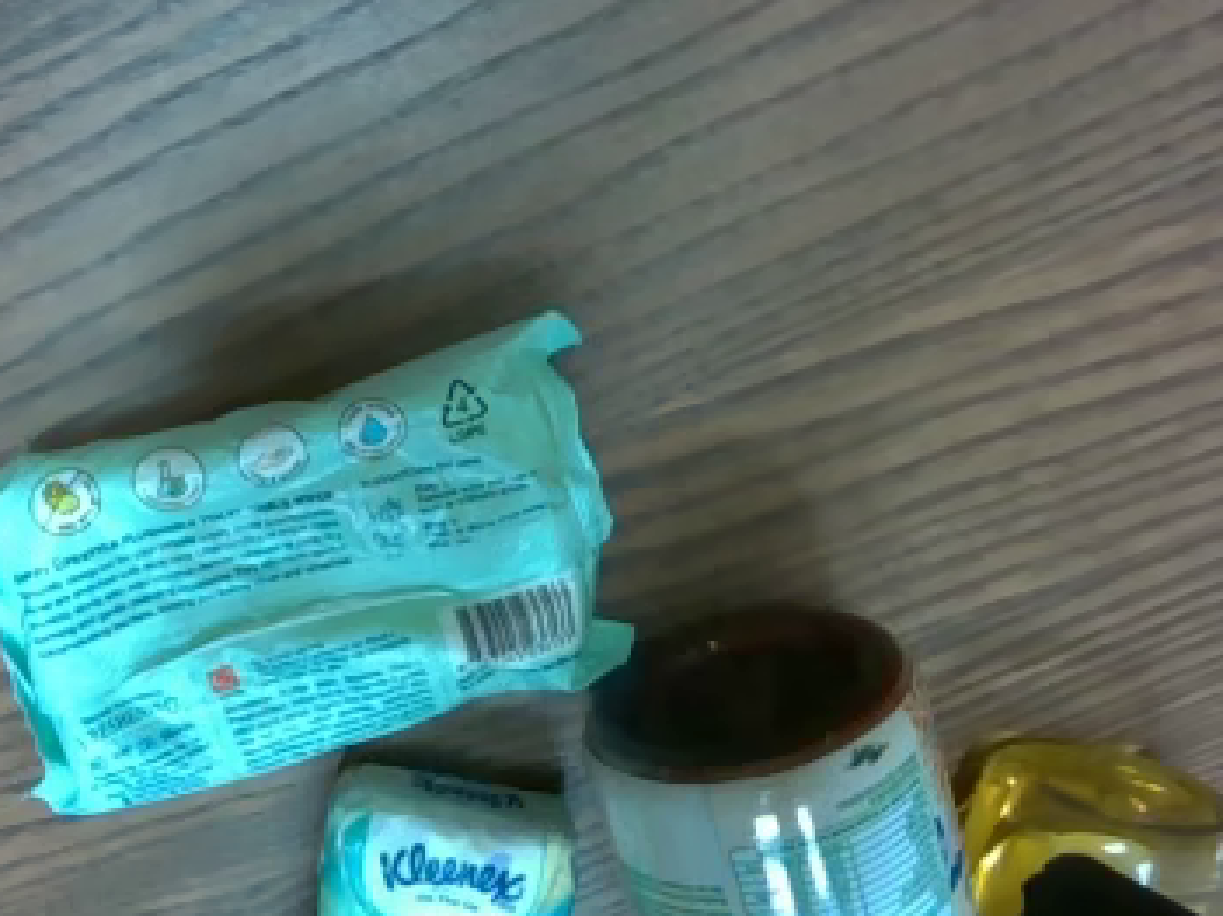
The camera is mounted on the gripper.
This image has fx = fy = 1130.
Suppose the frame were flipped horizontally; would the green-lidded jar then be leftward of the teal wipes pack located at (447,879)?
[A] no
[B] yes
B
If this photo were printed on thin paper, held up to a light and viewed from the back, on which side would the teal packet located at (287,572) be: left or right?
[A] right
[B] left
A
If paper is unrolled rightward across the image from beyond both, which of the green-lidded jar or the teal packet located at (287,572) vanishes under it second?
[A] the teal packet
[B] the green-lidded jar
B
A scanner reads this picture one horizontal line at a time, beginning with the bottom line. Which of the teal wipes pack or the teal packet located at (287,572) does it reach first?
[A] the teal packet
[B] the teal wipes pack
B
